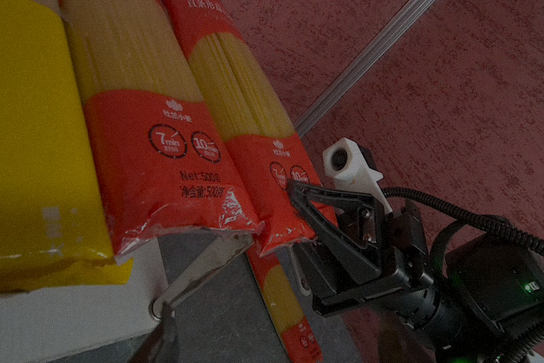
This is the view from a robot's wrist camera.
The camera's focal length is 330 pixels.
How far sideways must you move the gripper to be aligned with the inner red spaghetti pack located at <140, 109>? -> Left: 0.066 m
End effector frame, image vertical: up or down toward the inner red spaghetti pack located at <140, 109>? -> Up
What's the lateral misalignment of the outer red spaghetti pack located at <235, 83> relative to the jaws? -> Left: 0.028 m
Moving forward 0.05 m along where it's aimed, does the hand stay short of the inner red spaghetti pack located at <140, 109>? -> Yes
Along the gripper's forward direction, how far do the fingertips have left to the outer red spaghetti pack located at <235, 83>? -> Around 0.168 m
